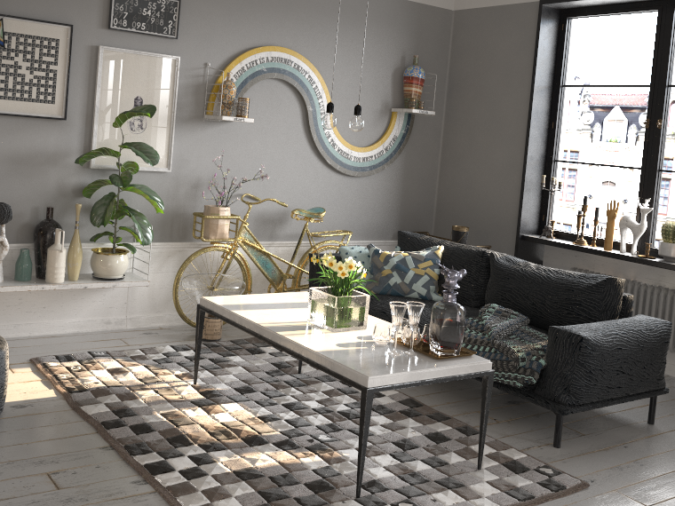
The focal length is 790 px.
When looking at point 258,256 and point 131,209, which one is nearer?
point 131,209

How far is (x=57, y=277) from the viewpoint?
4758 mm

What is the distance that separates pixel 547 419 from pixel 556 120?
8.72 ft

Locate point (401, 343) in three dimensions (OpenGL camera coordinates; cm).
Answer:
(29, -41, -367)

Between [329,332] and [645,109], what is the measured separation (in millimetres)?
39065

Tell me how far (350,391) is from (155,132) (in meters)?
2.19

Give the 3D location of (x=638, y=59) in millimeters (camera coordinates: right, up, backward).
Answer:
(14951, 9618, -39153)

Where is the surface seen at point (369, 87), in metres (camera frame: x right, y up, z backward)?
(0.27, 1.35, -6.34)

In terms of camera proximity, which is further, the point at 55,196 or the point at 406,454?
the point at 55,196

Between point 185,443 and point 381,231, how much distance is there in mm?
3437

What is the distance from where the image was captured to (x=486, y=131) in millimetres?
6512

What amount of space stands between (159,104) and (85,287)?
1.33 m

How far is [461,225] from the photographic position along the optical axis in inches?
266

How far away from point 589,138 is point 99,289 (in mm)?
39714

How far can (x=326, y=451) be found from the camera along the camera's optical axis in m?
3.65

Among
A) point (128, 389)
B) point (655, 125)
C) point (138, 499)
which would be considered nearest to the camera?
point (138, 499)

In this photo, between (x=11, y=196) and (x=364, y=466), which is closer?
(x=364, y=466)

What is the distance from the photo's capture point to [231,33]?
18.0 feet

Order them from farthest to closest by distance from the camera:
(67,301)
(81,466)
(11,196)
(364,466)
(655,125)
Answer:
(655,125) > (67,301) > (11,196) > (364,466) > (81,466)

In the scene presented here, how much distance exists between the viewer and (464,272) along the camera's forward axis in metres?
3.59

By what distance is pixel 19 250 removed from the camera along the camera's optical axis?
16.0 feet

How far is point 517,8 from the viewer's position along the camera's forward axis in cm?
621

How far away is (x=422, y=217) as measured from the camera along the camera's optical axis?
6.94 meters
